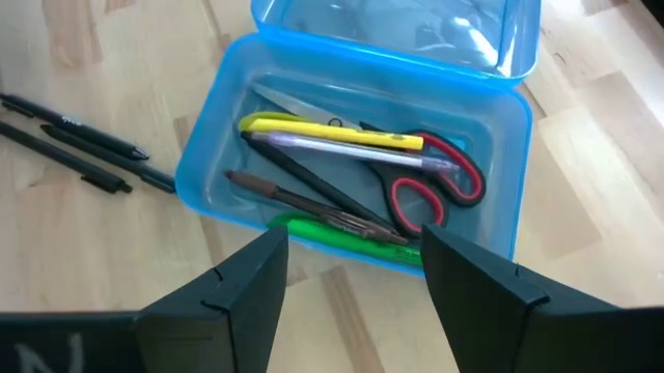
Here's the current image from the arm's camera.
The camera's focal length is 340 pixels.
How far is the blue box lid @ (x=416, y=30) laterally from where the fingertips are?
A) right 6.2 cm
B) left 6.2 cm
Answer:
A
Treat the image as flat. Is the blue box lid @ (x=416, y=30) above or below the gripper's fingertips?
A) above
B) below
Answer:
A
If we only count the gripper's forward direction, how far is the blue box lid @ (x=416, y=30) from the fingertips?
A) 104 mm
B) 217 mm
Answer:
B
